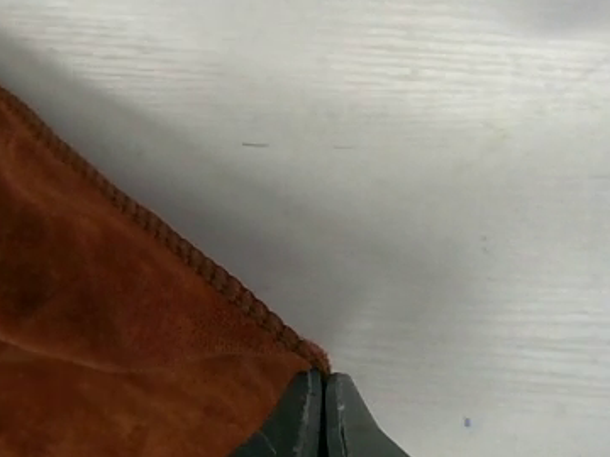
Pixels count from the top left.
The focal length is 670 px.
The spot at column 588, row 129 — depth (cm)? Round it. I'd estimate 25 cm.
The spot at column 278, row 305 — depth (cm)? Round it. I'd estimate 27 cm.
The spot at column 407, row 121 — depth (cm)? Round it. I'd estimate 26 cm.
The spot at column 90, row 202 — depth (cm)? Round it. I'd estimate 24 cm.
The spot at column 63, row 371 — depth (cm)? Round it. I'd estimate 27 cm.
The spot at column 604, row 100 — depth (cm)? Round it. I'd estimate 25 cm.
